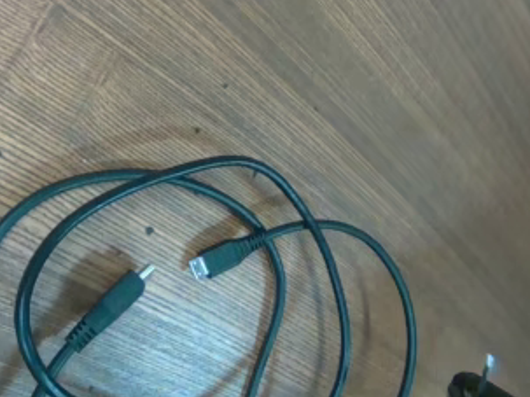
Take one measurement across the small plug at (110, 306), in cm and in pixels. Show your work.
Actual size ≈ 5.3 cm
Edges: (72, 345), (152, 265)
Apparent size = sqrt((152 - 72)^2 + (345 - 265)^2) = 113 px
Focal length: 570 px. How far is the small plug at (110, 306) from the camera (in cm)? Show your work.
Depth = focal length * actual size / apparent size = 570 * 5.3 / 113 = 26.7 cm
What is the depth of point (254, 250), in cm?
32.8
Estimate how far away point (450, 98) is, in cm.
43.7
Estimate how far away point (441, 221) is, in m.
0.44
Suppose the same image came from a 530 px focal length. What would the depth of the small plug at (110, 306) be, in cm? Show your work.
Depth = focal length * actual size / apparent size = 530 * 5.3 / 113 = 24.9 cm
